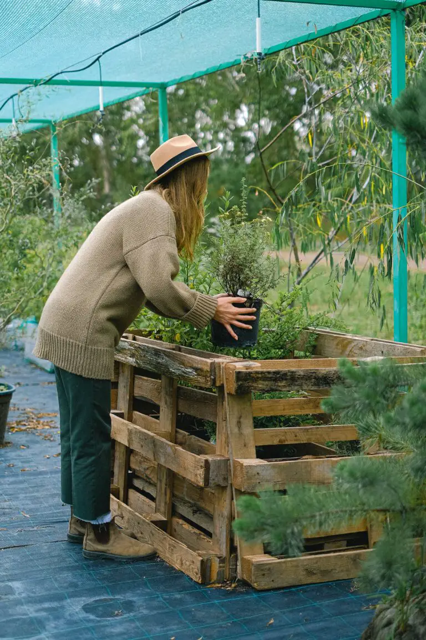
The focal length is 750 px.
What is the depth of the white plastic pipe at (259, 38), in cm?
351.2
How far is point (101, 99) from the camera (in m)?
5.223
